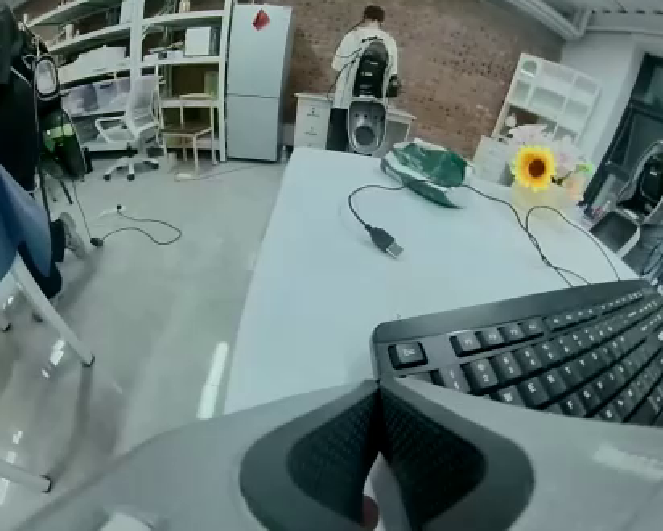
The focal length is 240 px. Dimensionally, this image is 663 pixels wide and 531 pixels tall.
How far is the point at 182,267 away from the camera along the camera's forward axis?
1.301m

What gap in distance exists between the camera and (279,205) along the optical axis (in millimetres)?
286

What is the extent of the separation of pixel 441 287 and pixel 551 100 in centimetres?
340.8

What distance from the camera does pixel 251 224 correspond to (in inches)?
65.58

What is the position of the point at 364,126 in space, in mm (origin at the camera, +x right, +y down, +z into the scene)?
(242, -1153, 1823)

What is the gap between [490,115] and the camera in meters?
2.481

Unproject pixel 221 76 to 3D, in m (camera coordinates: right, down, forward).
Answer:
(-1.090, -1.717, 1.864)

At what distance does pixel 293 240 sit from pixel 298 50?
10.129 ft

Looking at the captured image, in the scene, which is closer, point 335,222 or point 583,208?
point 335,222

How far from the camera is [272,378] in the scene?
0.449ft

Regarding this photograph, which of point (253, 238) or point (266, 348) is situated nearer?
point (266, 348)

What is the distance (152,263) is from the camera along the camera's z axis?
129.0 centimetres

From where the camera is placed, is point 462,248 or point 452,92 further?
point 452,92

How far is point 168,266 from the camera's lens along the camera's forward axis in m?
1.290

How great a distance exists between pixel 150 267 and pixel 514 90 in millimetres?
3914

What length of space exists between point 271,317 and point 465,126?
11.751 ft

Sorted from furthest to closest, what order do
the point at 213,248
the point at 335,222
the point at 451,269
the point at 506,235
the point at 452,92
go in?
the point at 452,92, the point at 213,248, the point at 506,235, the point at 335,222, the point at 451,269

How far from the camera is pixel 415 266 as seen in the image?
22.9 cm

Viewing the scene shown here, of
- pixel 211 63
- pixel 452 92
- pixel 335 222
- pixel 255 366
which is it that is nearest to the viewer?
pixel 255 366

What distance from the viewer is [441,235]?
0.281 m

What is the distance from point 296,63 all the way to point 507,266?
3123mm

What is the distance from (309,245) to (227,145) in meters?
2.673

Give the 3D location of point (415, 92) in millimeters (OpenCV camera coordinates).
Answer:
(949, -2111, 2424)
